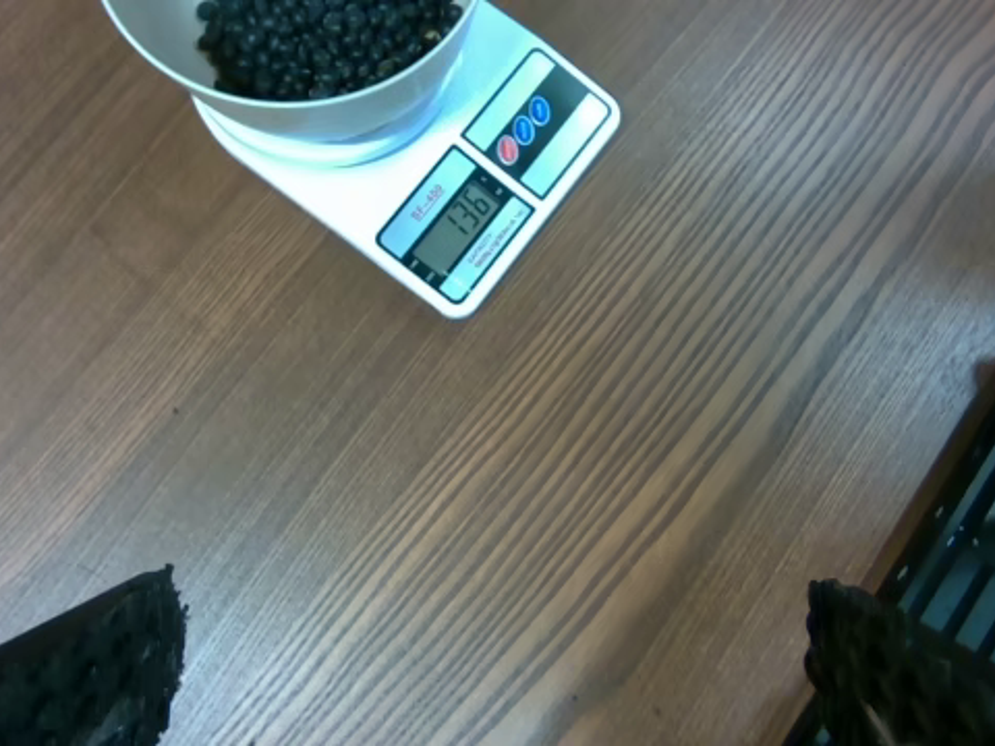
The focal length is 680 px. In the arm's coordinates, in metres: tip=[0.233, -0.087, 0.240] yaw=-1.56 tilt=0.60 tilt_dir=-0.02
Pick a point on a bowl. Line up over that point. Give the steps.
Bowl: at (399, 94)
Where the gripper would land: (495, 513)
Offset right in the picture ≈ -0.044 m
Offset up in the picture ≈ 0.177 m
Picture right, in the arm's axes = (cos(yaw), sin(yaw)) = (cos(-1.56), sin(-1.56)) = (0.011, -1.000)
Picture up, in the arm's axes = (-sin(yaw), cos(yaw)) = (1.000, 0.011)
Move = offset right × picture right + offset up × picture up = -0.044 × (0.011, -1.000) + 0.177 × (1.000, 0.011) = (0.177, 0.046) m
Goal = tip + move = (0.233, -0.087) + (0.177, 0.046) = (0.410, -0.041) m
Length of the move = √(0.177² + 0.046²) = 0.183 m
Already lined up (within 0.02 m)? 0.183 ≥ 0.02, so no
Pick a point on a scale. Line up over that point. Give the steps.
Scale: at (440, 189)
Where the gripper would land: (495, 513)
Offset right in the picture ≈ -0.031 m
Offset up in the picture ≈ 0.163 m
Picture right, in the arm's axes = (cos(yaw), sin(yaw)) = (cos(-1.56), sin(-1.56)) = (0.011, -1.000)
Picture up, in the arm's axes = (-sin(yaw), cos(yaw)) = (1.000, 0.011)
Move = offset right × picture right + offset up × picture up = -0.031 × (0.011, -1.000) + 0.163 × (1.000, 0.011) = (0.163, 0.033) m
Goal = tip + move = (0.233, -0.087) + (0.163, 0.033) = (0.396, -0.054) m
Length of the move = √(0.163² + 0.033²) = 0.166 m
Already lined up (within 0.02 m)? 0.166 ≥ 0.02, so no
